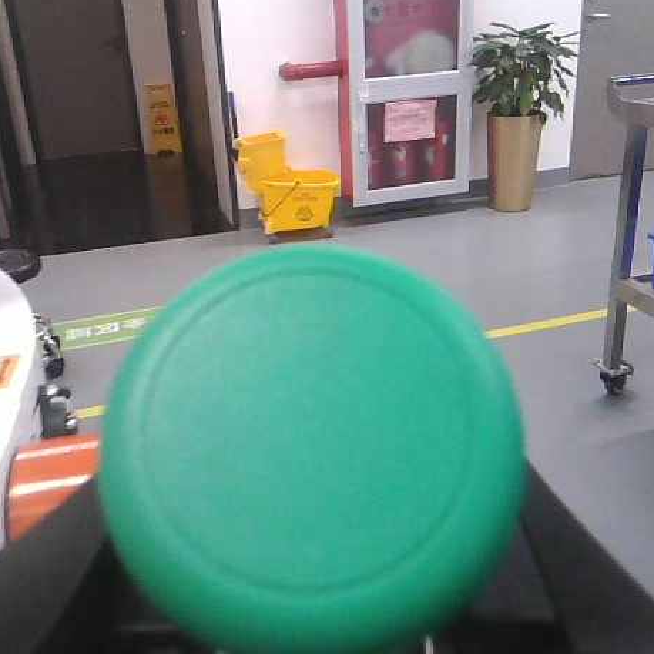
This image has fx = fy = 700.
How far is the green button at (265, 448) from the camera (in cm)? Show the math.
Physical size ≈ 4.3 cm
Edge pixels: (101, 448), (523, 448)
Apparent size = 523 − 101 = 422 px
Depth = focal length × physical size / apparent size = 700 × 4.3 / 422 = 7.1 cm
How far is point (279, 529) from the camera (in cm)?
6.7
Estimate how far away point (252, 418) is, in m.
0.072
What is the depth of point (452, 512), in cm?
6.7
